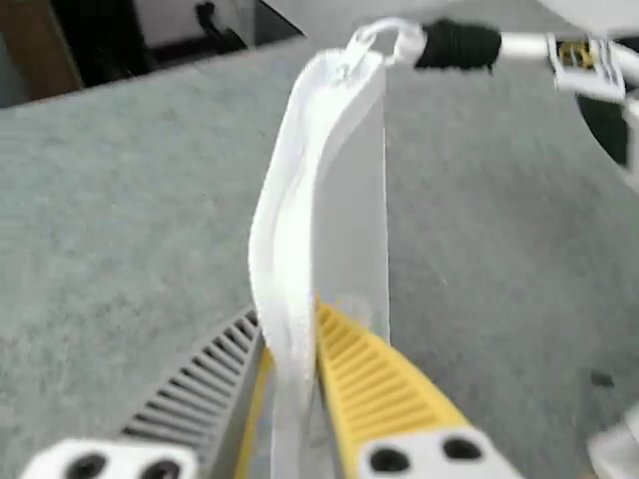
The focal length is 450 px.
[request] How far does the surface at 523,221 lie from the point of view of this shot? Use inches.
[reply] 14.4 inches
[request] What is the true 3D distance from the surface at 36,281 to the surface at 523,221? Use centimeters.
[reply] 36.3 centimeters
